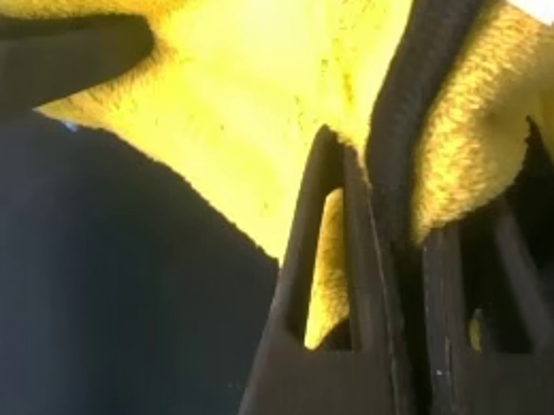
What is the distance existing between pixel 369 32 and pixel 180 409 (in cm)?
17.5

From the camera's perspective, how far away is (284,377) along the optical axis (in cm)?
7.1

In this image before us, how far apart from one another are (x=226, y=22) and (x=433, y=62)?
57 millimetres

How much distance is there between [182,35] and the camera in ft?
0.453

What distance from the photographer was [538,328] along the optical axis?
0.074 m

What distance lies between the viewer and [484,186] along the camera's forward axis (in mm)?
86

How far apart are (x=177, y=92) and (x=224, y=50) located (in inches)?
0.60

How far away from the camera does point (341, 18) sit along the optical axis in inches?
3.74

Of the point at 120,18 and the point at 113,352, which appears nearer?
the point at 120,18

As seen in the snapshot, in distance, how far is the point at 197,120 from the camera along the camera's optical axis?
0.137m

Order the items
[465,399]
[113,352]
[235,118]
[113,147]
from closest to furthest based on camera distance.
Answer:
[465,399], [235,118], [113,147], [113,352]

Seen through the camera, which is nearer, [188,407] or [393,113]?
[393,113]

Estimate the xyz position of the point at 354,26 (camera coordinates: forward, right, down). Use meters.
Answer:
(0.094, 0.011, -0.025)

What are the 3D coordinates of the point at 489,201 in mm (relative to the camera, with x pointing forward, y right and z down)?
(88, 28, -1)

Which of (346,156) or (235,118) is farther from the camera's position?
(235,118)

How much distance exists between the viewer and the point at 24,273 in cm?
28.3

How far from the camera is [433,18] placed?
8.1 cm

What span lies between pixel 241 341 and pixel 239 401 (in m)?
0.020

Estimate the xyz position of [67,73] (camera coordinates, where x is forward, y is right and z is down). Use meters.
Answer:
(0.145, -0.043, -0.028)

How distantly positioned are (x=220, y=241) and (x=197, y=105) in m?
0.074

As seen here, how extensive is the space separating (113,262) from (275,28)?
0.146 metres

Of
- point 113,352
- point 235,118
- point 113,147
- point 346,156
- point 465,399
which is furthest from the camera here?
point 113,352

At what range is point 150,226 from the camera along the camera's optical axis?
0.737 feet
